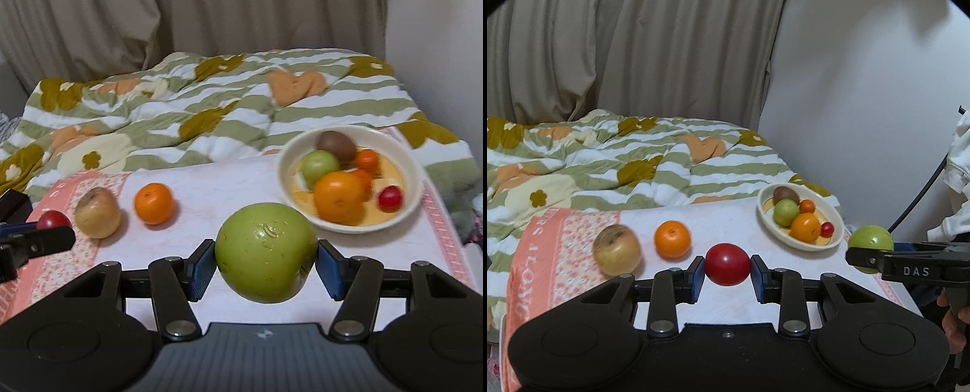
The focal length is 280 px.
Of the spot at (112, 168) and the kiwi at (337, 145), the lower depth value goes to the kiwi at (337, 145).
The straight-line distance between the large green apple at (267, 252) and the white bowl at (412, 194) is 28.7 cm.
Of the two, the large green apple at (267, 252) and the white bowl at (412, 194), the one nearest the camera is the large green apple.
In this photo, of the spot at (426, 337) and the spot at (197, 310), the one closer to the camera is the spot at (426, 337).
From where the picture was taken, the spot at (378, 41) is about 116.1 cm away.
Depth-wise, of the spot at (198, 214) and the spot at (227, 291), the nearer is the spot at (227, 291).
